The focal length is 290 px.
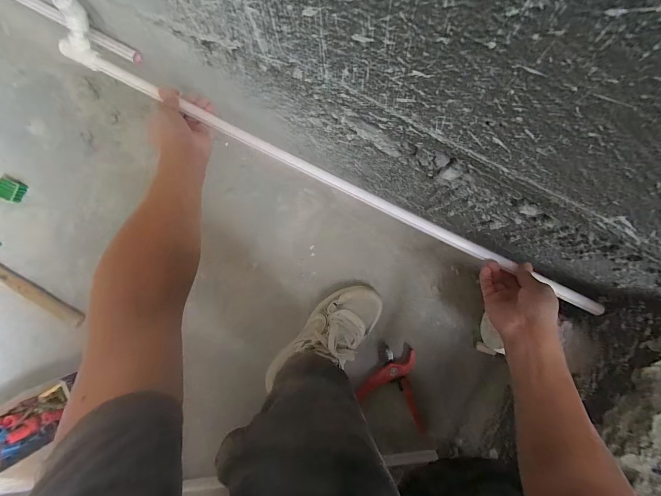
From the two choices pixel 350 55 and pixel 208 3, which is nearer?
pixel 350 55

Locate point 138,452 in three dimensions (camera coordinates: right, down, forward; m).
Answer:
(-0.118, 0.126, 0.181)

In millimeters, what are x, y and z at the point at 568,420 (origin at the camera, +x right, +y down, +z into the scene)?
(268, 194, 332)

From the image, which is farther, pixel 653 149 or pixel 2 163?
pixel 2 163

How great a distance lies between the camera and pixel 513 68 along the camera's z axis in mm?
199

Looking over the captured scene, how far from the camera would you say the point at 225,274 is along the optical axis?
64.1cm

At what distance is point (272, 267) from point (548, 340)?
499 mm

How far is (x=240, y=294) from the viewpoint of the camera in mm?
643

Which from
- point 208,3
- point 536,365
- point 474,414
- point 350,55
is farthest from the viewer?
point 474,414

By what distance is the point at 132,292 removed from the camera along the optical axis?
0.888 ft

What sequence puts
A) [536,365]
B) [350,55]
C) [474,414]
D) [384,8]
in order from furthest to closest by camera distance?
1. [474,414]
2. [536,365]
3. [350,55]
4. [384,8]

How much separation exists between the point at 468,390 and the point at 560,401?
12.90 inches

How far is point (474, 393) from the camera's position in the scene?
63.7 cm

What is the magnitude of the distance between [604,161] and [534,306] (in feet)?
0.76

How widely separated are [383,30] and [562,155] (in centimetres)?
18.1

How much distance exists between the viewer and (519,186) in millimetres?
322

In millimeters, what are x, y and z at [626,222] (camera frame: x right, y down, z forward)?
(291, -25, 289)

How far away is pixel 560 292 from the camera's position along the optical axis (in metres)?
0.48

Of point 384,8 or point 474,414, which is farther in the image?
point 474,414

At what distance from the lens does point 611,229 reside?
30.9cm

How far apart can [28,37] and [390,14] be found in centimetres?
87.9

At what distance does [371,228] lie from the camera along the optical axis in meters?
0.67

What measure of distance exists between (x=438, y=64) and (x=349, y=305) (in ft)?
1.49
